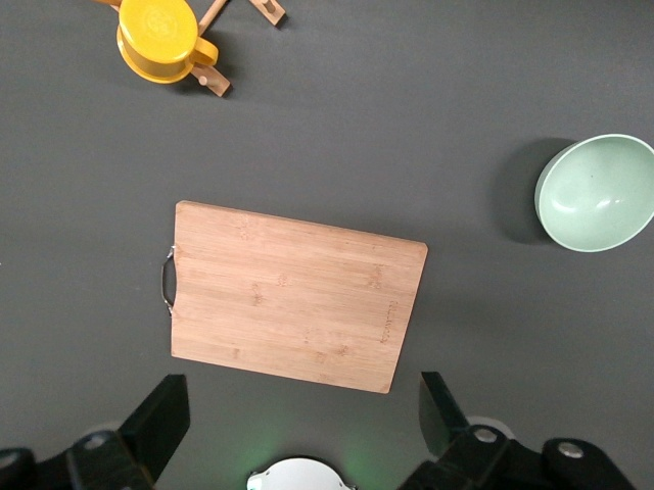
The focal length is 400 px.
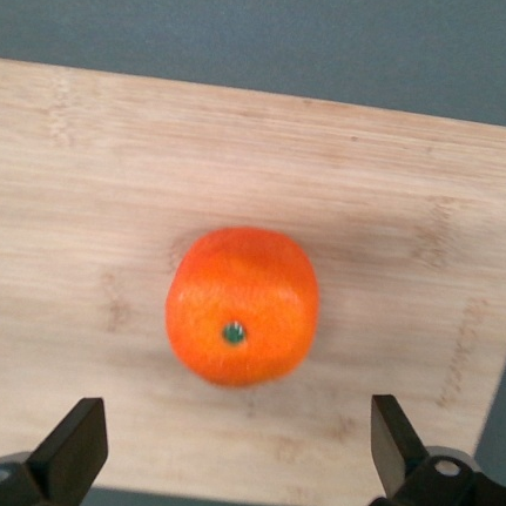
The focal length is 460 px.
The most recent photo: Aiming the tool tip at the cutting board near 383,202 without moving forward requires 0.065 m right and 0.082 m up.
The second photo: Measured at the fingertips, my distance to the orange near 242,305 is 0.044 m.
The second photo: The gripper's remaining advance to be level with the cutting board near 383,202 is 0.062 m.
